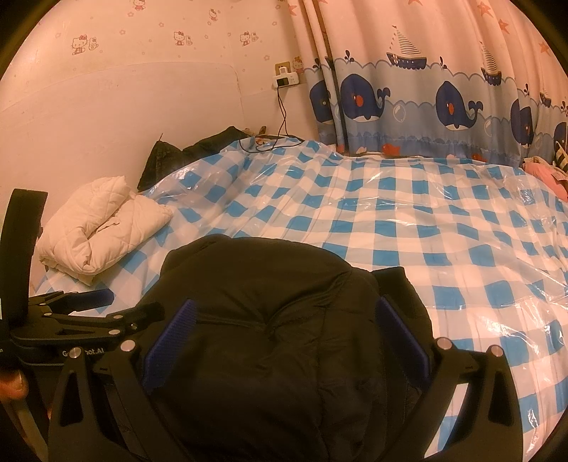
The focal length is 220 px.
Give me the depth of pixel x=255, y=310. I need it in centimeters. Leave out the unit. 18.1
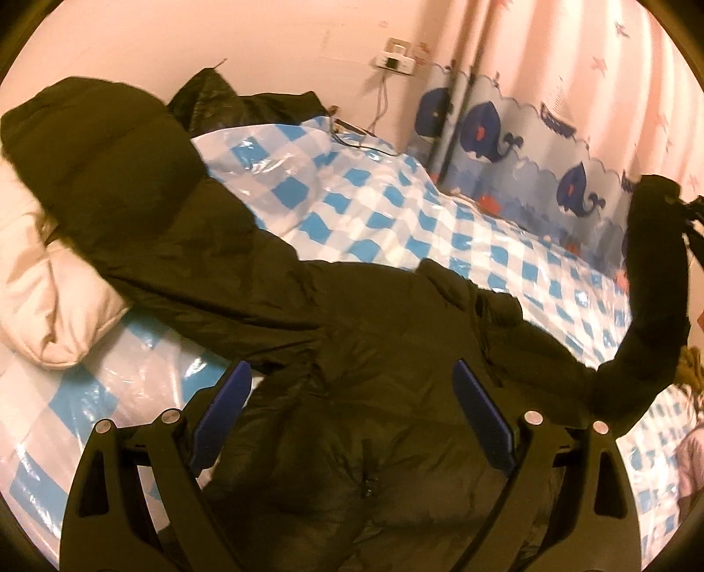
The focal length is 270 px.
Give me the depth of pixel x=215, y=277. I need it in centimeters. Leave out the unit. 20.0
